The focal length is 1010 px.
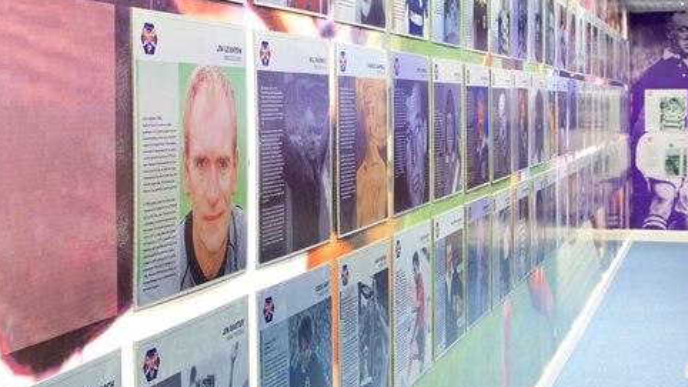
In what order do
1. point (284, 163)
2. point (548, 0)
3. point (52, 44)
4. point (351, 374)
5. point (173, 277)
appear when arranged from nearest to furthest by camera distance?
point (52, 44)
point (173, 277)
point (284, 163)
point (351, 374)
point (548, 0)

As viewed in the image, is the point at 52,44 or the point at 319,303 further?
the point at 319,303

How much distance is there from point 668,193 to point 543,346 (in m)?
6.28

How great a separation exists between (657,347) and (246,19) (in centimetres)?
473

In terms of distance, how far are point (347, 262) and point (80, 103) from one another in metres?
1.11

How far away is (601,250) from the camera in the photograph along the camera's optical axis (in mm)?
7487

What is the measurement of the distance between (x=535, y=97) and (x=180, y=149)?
3.18 meters

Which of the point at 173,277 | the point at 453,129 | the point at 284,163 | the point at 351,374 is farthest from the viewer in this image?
the point at 453,129

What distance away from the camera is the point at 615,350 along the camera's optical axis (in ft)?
18.9

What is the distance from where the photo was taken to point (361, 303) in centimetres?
234

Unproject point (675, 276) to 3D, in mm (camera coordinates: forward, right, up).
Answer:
(8242, 2741, -683)

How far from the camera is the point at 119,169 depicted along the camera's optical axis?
133 cm

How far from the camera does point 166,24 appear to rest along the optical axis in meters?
1.42

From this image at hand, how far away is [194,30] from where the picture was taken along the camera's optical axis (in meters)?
1.51

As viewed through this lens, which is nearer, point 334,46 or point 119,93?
point 119,93

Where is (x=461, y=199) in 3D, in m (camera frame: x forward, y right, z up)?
(3.22, 0.38, -0.02)

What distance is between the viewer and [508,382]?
4064 mm

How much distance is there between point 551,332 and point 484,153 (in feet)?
6.36

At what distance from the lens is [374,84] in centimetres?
240

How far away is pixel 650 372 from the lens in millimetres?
5296

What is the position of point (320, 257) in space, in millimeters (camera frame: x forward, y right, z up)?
(2097, -48, -133)

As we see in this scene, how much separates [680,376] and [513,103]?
2.12 metres

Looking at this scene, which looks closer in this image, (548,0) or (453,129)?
(453,129)
